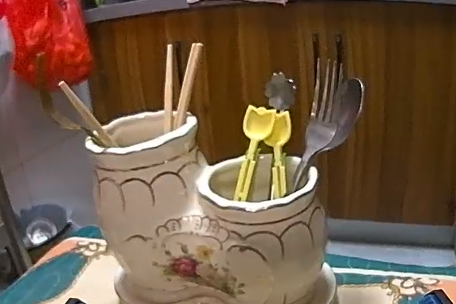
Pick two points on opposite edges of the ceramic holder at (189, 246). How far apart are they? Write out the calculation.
Real size ≈ 15.5 cm
Edges: (105, 237), (322, 206)
Size in pixels = √((322 − 105)² + (237 − 206)²) = 219 px
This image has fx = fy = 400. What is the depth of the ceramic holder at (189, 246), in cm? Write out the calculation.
Distance from the camera = focal length × real size ÷ size in pixels = 400 × 15.5 ÷ 219 = 28.3 cm
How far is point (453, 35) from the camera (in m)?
0.917
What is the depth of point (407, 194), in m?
1.150
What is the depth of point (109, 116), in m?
1.299
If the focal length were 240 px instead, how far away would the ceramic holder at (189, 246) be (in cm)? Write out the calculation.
Distance from the camera = focal length × real size ÷ size in pixels = 240 × 15.5 ÷ 219 = 17.0 cm
